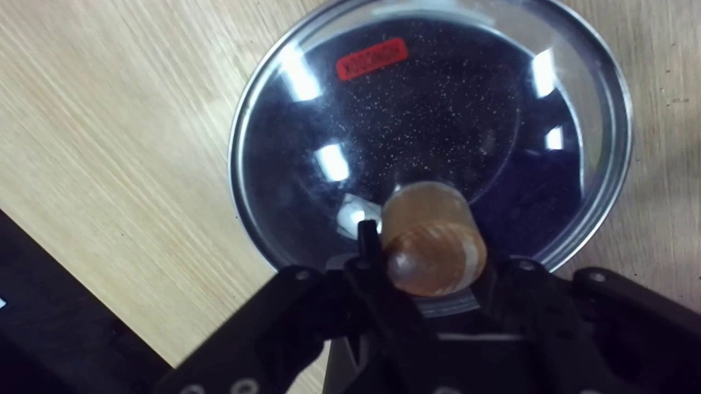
Check whether the width of the knob at x=432, y=241 is under 7 cm. Yes or no?
Yes

Between the lid at x=438, y=110 and the knob at x=432, y=241, which is nearer the lens?
knob

